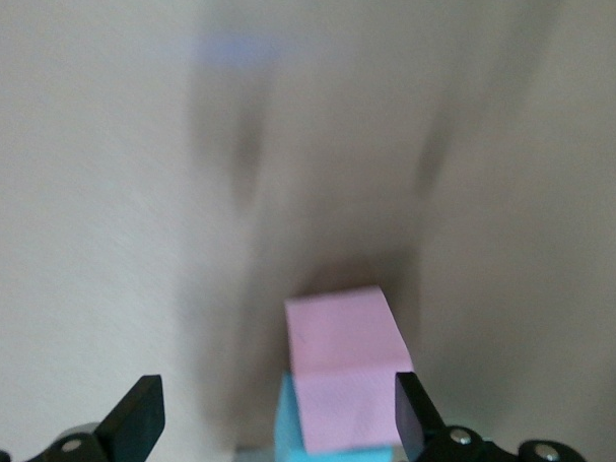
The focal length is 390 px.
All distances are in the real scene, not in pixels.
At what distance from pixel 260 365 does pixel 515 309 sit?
173mm

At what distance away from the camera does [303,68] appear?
0.599 ft

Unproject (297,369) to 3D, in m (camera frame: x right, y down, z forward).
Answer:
(-0.005, 0.067, 0.191)

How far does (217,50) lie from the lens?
0.574 feet

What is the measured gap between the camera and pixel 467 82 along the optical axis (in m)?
0.194

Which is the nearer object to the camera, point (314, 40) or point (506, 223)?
point (314, 40)

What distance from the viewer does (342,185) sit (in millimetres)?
210

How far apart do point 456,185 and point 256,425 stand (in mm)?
215

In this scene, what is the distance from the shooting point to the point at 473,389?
0.949 ft

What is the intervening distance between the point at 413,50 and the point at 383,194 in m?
0.072

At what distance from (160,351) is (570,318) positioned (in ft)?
0.901

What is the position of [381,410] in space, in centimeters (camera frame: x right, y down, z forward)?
(3.7, 9.1, 19.6)

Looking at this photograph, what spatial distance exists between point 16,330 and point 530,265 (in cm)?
31.1

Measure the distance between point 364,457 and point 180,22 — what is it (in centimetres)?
23.4

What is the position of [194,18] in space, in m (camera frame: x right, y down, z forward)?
(-0.049, -0.091, 0.168)

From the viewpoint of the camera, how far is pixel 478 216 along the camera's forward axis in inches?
8.98

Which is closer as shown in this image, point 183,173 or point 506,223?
point 183,173

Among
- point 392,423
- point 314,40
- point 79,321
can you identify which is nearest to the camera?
point 314,40

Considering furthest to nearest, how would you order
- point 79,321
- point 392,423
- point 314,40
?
point 79,321 > point 392,423 > point 314,40

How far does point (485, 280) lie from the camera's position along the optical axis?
0.249 meters

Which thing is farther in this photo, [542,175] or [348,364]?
[542,175]

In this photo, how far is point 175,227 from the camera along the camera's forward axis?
20.9 cm

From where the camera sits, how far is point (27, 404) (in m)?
0.249
